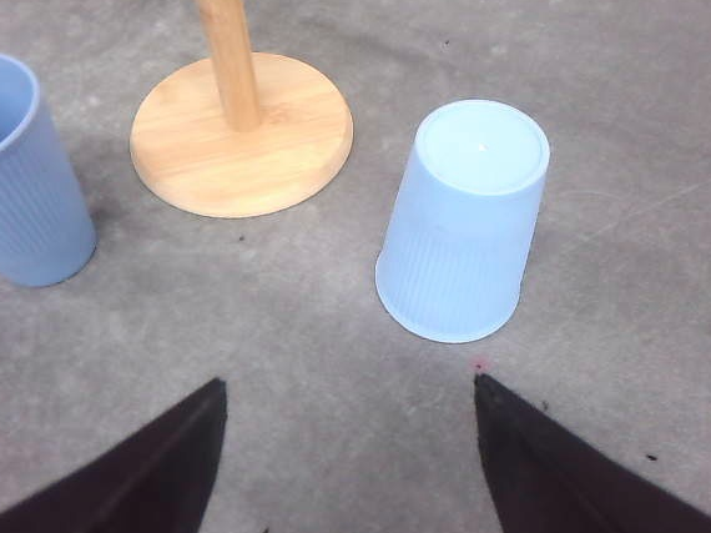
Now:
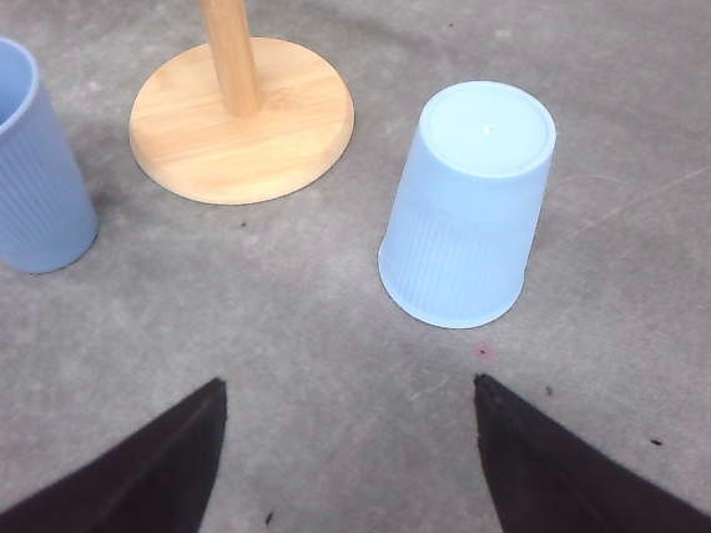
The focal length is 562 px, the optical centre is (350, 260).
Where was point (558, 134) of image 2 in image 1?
[552, 150]
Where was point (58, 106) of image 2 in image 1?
[57, 121]
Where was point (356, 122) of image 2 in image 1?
[354, 137]
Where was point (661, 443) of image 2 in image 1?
[657, 459]
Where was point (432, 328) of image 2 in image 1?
[428, 343]
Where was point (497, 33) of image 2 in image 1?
[492, 50]
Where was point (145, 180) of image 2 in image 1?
[144, 194]
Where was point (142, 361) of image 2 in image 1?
[140, 375]
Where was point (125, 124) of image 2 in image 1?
[125, 138]
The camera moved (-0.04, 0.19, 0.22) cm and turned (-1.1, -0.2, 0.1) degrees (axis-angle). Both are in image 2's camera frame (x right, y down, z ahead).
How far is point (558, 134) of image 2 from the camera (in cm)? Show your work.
Match in image 1: (552, 150)
Lens distortion: small
Corrected for the turn = (552, 150) rotated by (1.1, 0.2, -0.1) degrees = (555, 138)
Parallax in y = 138 - 134 = 4 px, too small to triangulate
Estimated depth: about 38.5 cm
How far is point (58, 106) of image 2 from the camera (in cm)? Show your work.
Match in image 1: (57, 121)
Lens distortion: small
Corrected for the turn = (57, 121) rotated by (1.1, 0.2, -0.1) degrees = (58, 110)
Parallax in y = 110 - 106 = 4 px, too small to triangulate
Estimated depth: about 40.0 cm
